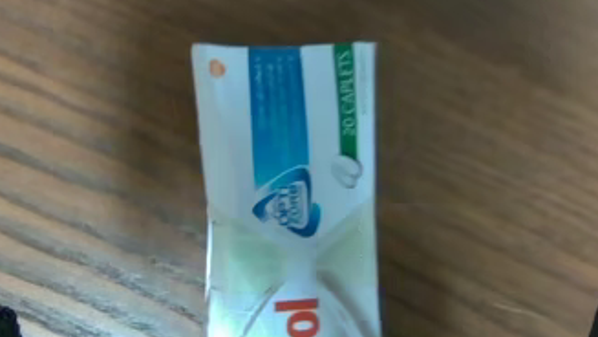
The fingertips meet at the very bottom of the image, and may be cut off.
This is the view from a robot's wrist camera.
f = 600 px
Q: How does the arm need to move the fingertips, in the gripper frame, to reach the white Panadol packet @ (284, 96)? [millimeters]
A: Left 1 mm; up 11 mm; forward 71 mm
